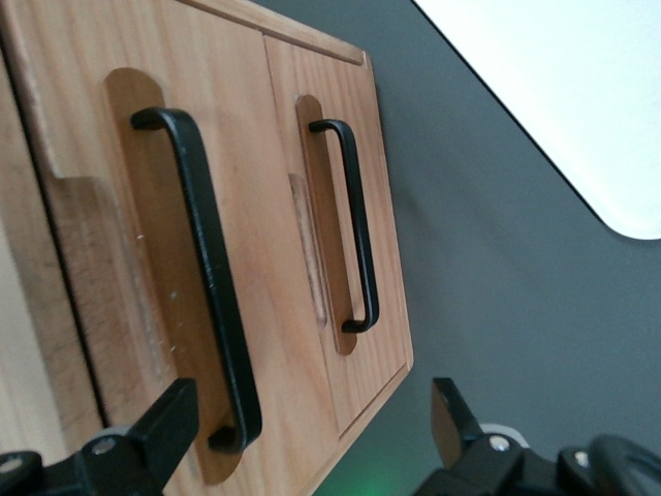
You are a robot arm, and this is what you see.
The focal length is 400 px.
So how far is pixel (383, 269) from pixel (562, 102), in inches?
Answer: Around 8.3 in, point to point.
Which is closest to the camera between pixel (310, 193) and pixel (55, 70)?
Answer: That's pixel (55, 70).
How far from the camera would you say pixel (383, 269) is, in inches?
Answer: Looks like 15.8 in.
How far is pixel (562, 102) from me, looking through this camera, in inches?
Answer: Roughly 12.6 in from the viewpoint.
